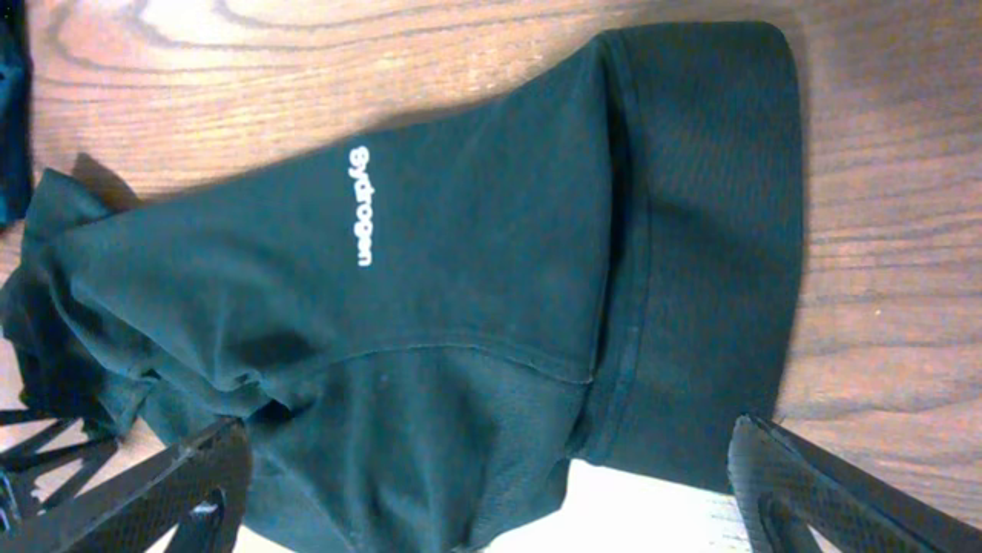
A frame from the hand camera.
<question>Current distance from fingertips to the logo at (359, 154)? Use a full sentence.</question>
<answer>From the end effector fingertips to the logo at (359, 154) it is 8.4 inches.</answer>
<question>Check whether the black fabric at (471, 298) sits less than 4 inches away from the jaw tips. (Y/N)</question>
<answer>N</answer>
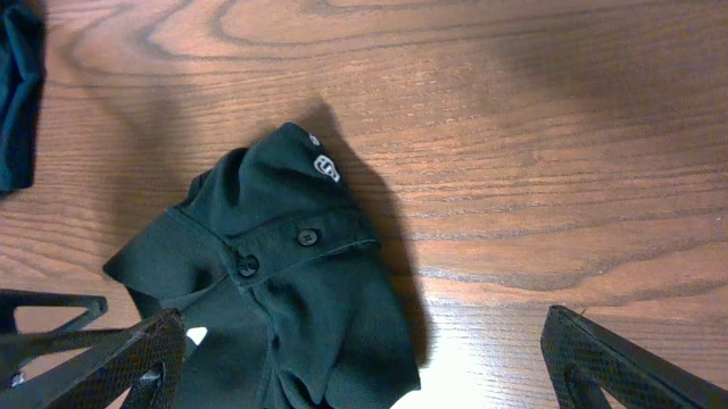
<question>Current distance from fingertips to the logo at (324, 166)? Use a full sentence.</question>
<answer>From the end effector fingertips to the logo at (324, 166) it is 7.3 inches.</answer>
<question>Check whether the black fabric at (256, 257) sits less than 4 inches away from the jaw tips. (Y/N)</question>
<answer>N</answer>
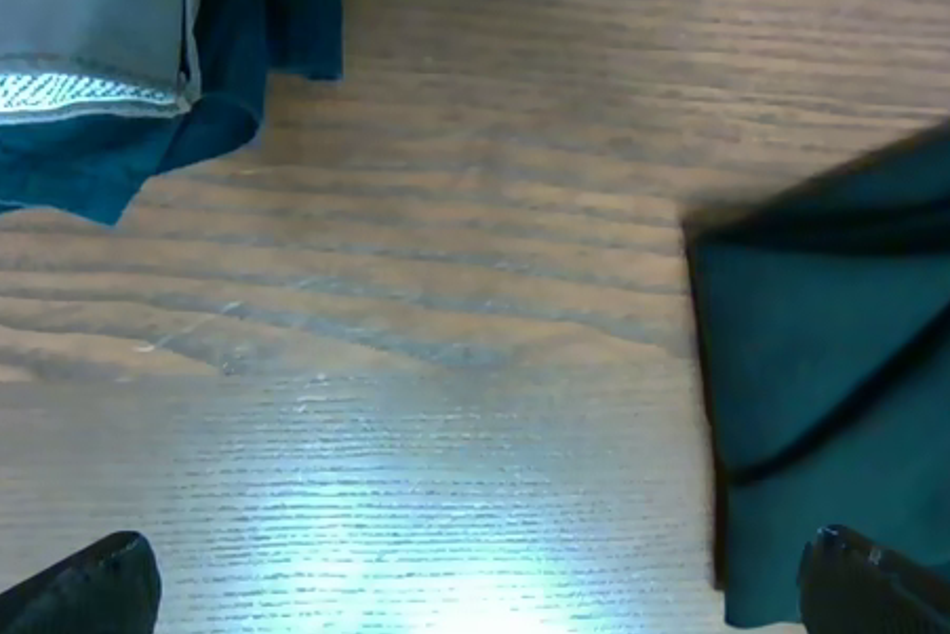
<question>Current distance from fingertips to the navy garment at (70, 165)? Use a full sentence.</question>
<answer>From the end effector fingertips to the navy garment at (70, 165) it is 6.0 inches.</answer>
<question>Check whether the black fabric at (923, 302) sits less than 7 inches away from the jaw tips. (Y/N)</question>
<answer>N</answer>
